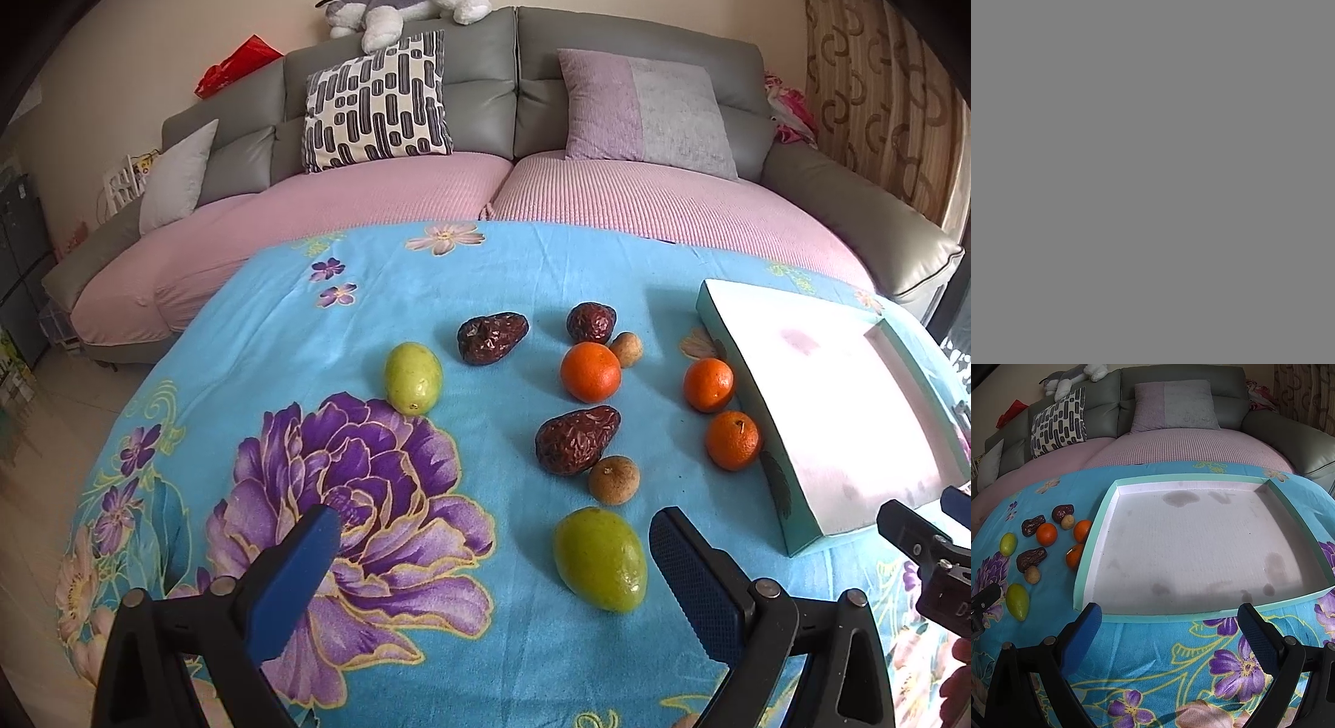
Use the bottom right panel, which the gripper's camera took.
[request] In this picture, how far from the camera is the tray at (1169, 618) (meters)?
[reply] Depth: 0.130 m.
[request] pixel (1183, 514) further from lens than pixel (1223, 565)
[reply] Yes.
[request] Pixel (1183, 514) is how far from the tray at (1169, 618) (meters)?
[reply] They're about 0.156 m apart.
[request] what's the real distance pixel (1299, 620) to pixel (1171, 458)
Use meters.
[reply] Approximately 0.443 m.
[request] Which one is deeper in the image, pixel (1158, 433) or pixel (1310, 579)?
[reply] Pixel (1158, 433) is more distant.
